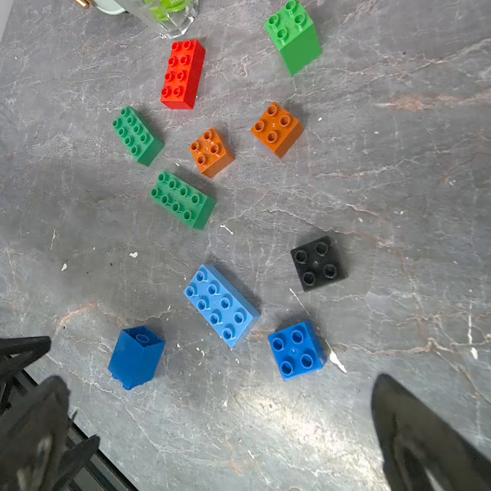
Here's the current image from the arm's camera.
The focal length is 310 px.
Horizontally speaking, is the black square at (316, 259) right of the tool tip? yes
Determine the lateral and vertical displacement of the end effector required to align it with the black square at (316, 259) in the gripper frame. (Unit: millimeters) It's 71 millimeters right and 45 millimeters down.
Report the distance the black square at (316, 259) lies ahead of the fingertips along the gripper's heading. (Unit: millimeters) Approximately 132 millimeters.
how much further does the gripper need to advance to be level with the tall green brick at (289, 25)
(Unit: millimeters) Approx. 229 millimeters.
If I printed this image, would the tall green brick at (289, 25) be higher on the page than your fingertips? Yes.
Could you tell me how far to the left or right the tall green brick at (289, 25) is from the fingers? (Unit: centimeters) It's 5.4 centimeters right.
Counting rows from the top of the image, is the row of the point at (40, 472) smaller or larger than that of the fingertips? The row number is larger for the point at (40, 472).
